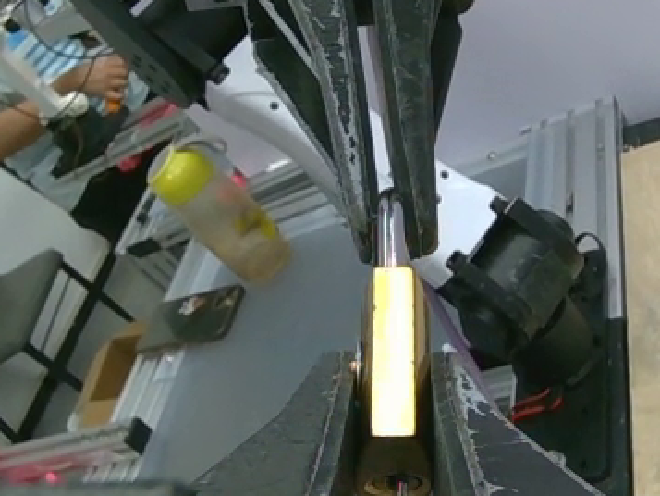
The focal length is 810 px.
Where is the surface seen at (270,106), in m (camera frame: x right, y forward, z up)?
(-0.035, 0.501, 0.088)

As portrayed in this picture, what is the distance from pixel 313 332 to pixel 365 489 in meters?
0.687

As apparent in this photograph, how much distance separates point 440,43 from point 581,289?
439 mm

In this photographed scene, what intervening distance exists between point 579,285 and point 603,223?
0.270ft

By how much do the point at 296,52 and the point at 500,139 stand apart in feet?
2.137

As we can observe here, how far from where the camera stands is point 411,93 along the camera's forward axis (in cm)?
15.5

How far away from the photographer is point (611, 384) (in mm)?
546

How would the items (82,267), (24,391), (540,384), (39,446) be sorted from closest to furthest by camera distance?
(540,384)
(39,446)
(24,391)
(82,267)

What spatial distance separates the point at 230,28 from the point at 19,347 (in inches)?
78.23

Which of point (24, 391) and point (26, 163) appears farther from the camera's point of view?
point (24, 391)

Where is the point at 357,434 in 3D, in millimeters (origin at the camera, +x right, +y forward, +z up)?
(4, 118, -27)

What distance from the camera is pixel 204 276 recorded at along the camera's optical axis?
99.8 cm

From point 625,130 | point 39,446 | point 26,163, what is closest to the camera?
point 625,130

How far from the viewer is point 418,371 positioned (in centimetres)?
12.3

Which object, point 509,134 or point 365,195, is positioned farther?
point 509,134

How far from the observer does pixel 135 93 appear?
1709 millimetres

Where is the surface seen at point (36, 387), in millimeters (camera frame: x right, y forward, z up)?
(-945, 2714, -451)

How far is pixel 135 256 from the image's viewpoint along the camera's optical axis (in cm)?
135.8

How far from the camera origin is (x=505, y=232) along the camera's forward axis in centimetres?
50.3

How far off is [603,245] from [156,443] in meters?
0.490

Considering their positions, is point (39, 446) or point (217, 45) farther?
point (39, 446)

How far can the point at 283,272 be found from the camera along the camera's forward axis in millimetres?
909

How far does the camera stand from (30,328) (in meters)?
2.299
